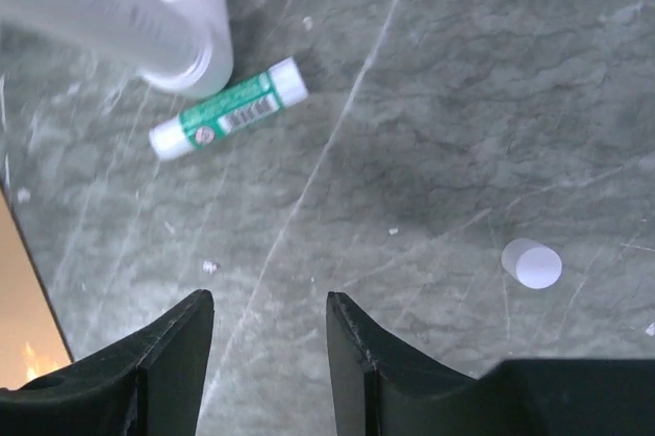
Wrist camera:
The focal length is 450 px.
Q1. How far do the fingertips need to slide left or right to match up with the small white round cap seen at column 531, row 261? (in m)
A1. My estimate is 0.115 metres to the right.

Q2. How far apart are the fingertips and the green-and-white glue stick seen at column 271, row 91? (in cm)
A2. Looks like 10.3 centimetres.

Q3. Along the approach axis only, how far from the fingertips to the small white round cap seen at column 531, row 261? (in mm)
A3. Still 42 millimetres.

